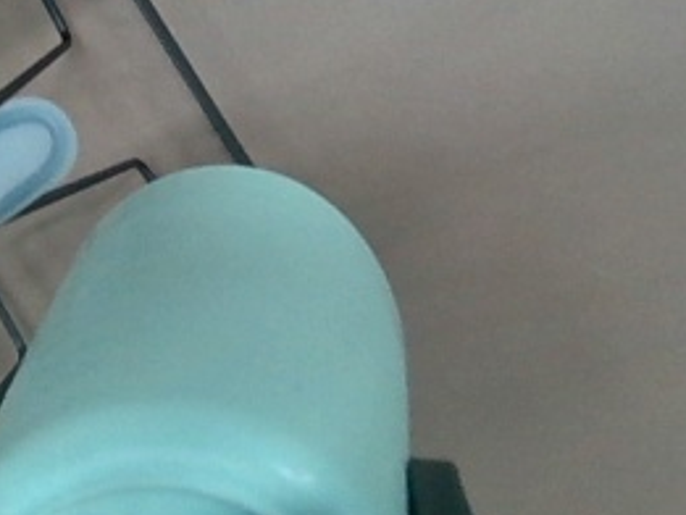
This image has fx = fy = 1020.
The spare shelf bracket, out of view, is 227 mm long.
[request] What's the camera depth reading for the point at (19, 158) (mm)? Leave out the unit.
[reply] 230
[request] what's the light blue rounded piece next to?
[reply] It's next to a thin dark bent wire.
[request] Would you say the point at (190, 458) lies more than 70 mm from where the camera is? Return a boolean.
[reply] true
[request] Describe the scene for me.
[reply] A large, smooth mint-green object with a rounded end fills the lower left of the view. Thin dark wires or rods and a light blue rounded piece show at the left, and a dark piece pokes in at the bottom edge. The rest is a plain grey-brown surface.
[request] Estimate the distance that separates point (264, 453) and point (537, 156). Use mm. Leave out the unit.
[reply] 247
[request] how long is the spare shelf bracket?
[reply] The spare shelf bracket is 227 mm long.
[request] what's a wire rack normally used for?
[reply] Holding or drying items
